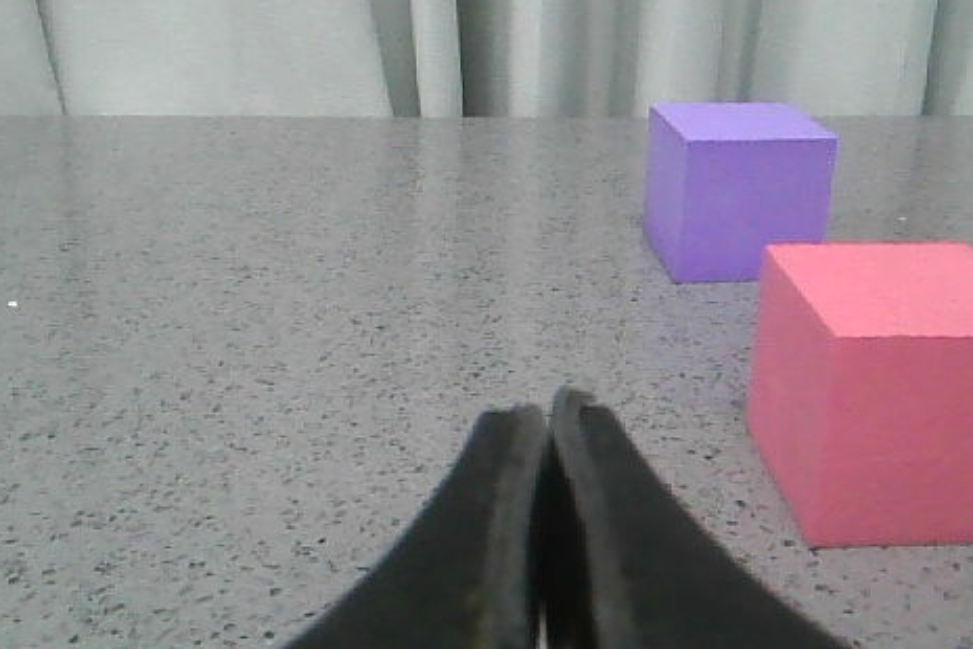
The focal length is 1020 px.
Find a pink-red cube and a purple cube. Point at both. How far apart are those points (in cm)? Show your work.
Pink-red cube: pixel (911, 375), depth ≈ 24.2 cm
Purple cube: pixel (739, 172), depth ≈ 39.8 cm
Gap across the image ≈ 5.8 cm
Depth gap = 39.8 − 24.2 = 15.6 cm
Distance = √(gap across the image² + depth gap²) = √(5.8² + 15.6²) = 16.6 cm
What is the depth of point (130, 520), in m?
0.262
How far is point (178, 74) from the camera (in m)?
0.636
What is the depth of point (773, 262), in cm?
28.4
